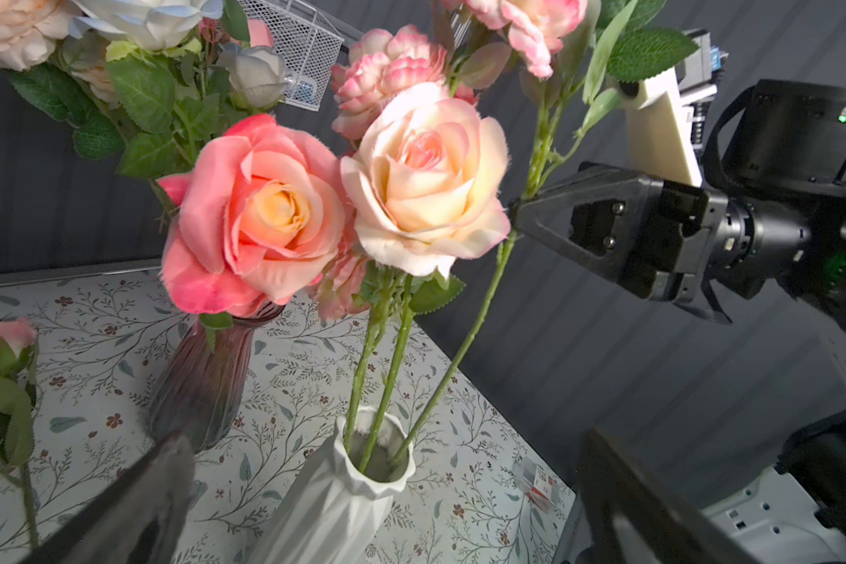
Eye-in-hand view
Query: Counting pixel columns from the left edge, does the green flower stem seen at (405, 295) sit in a higher-numbered column than the tall peach-pink rose seen at (255, 233)?
Result: Yes
Query: If you stood where the camera is, facing the same way, which way, left or right, would you turn your head to look straight at the tall peach-pink rose seen at (255, 233)?
Result: Left
